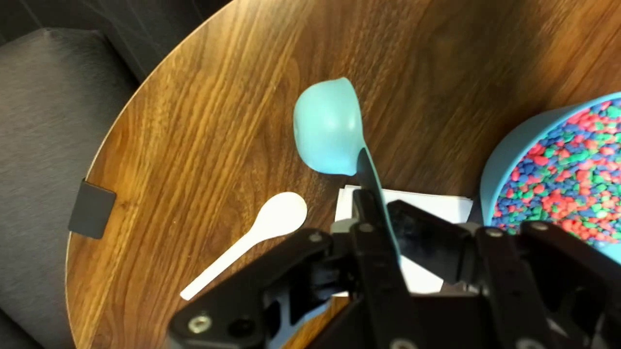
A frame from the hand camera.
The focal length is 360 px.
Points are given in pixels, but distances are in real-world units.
pixel (299,323) / pixel (24,95) distance = 1.074 m
pixel (77,104) / pixel (63,247) distance = 0.431 m
pixel (542,217) / pixel (299,55) distance = 0.241 m
pixel (299,55) observed depth = 0.264 m
farther object (pixel (299,323) | pixel (24,95)) = Pixel (24,95)
pixel (77,104) depth value = 0.923 m
